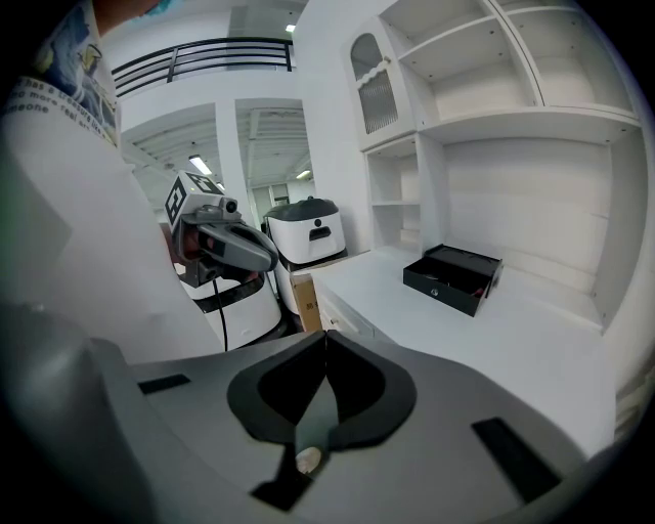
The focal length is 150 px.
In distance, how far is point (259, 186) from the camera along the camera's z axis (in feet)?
11.665

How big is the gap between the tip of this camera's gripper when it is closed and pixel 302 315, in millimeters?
783

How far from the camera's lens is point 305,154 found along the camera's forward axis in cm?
356.2

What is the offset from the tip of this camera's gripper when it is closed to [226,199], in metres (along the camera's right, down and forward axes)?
(-0.145, -0.143, 0.091)

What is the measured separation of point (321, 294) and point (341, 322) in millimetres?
142

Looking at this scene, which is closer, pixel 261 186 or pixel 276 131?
pixel 276 131

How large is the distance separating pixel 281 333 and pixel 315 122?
6.347 feet

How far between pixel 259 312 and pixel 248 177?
3.798 metres

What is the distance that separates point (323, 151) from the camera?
4.218 ft

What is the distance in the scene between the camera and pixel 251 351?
72 mm

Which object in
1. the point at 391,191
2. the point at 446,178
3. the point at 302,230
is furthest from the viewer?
the point at 302,230

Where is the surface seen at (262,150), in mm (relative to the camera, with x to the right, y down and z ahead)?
(-1466, -2381, 2852)

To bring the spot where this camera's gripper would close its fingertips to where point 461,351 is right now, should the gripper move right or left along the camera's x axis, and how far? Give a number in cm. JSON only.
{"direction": "right", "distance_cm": 26.1}

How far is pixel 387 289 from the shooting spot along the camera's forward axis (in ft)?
1.522

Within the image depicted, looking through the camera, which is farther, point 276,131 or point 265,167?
point 265,167

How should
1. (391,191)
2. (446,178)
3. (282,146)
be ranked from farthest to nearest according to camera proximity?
(282,146)
(391,191)
(446,178)

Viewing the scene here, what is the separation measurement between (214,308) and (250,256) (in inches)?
36.43

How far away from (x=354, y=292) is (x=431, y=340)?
25.9cm

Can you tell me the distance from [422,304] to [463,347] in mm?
155

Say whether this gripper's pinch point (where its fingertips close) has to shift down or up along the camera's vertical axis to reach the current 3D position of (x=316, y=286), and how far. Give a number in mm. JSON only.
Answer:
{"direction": "down", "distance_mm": 57}

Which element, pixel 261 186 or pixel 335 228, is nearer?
pixel 335 228

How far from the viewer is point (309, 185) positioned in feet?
12.704

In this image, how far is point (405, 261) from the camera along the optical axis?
0.620 metres

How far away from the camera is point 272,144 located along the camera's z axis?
267.1 centimetres

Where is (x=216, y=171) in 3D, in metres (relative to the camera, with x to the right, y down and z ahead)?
(-2.760, -2.153, 3.007)

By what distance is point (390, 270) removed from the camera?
57.3 centimetres

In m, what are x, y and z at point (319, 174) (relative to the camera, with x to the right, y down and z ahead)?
(-0.098, -0.872, 1.478)
